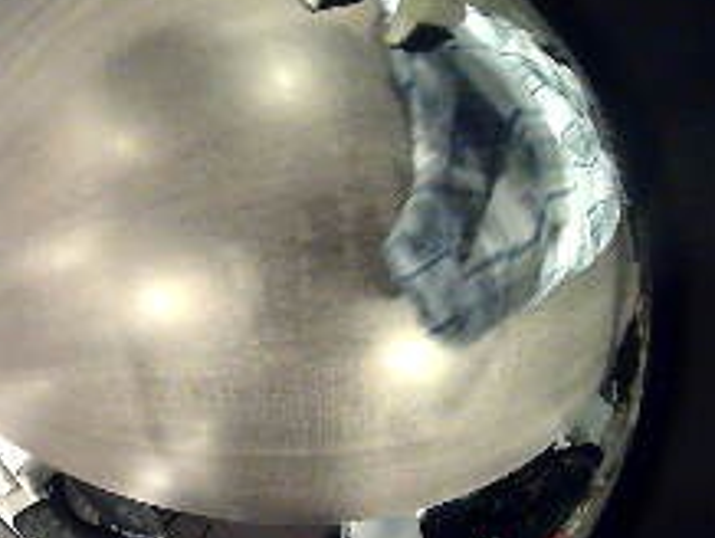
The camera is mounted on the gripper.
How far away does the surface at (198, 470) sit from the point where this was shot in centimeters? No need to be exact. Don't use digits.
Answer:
thirteen centimetres
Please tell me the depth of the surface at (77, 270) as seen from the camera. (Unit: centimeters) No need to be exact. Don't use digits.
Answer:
nine centimetres
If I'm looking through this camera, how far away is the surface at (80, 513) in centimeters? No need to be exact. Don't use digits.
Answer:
twenty-five centimetres
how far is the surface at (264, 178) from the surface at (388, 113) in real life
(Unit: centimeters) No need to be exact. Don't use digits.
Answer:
eight centimetres
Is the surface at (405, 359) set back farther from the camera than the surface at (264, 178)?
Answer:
yes
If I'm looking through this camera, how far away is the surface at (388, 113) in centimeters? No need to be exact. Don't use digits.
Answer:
fourteen centimetres
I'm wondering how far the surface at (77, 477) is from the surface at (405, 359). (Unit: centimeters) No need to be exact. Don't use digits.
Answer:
forty centimetres
